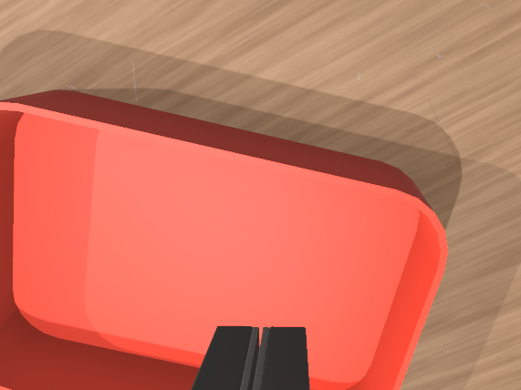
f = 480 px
Question: Which of these is nearer to the robot's fingertips: the point at (46,331) or the point at (465,97)?
A: the point at (46,331) B: the point at (465,97)
Answer: B

Question: am i left of the bin seen at (201,258)
A: Yes B: No
Answer: B

Question: Where does the point at (144,54) sit, left or right, with respect to the gripper?
A: left B: right
Answer: A

Question: How far away along the pointing direction is the bin seen at (201,258) from the gripper fingertips?
A: 179 millimetres B: 256 millimetres C: 125 millimetres
Answer: A

Question: What's the camera depth reading for the point at (144,54)?
A: 278 millimetres B: 168 millimetres
Answer: A

Question: The point at (144,54): does the gripper go up or down in its camera picture to point straight at it?
A: up B: down
Answer: A

